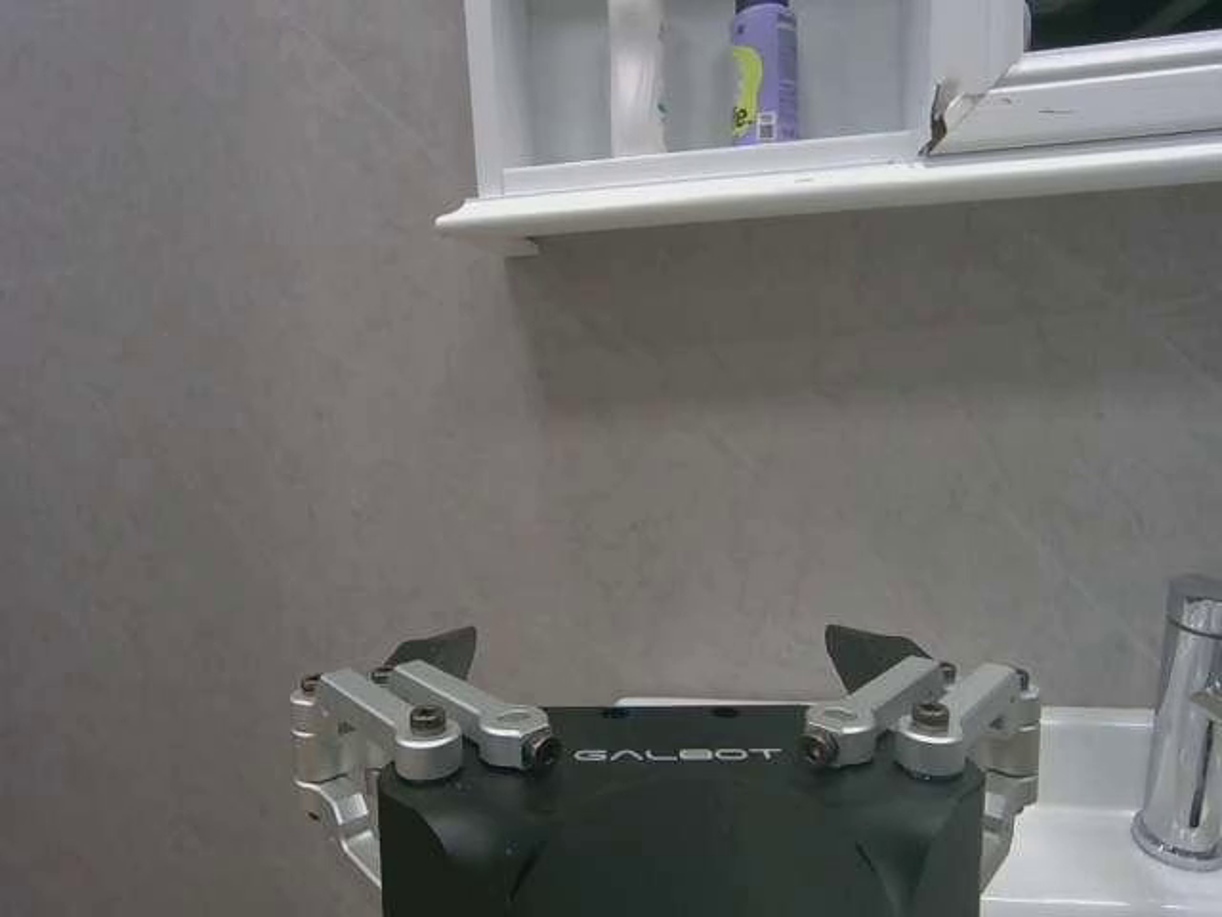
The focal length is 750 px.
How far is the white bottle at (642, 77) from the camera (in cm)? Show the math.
Physical span ≈ 3.3 cm
Opposite edges: (609, 78), (661, 77)
Span in pixels = √((661 − 609)² + (78 − 77)²) = 52 px
Distance from the camera = focal length × physical span / span in pixels = 750 × 3.3 / 52 = 47.6 cm
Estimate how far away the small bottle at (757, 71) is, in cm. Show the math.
Physical span ≈ 4.0 cm
Opposite edges: (736, 72), (797, 71)
Span in pixels = √((797 − 736)² + (72 − 71)²) = 61 px
Distance from the camera = focal length × physical span / span in pixels = 750 × 4.0 / 61 = 49.2 cm
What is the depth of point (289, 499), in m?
0.647
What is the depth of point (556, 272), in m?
0.573
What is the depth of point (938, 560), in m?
0.558
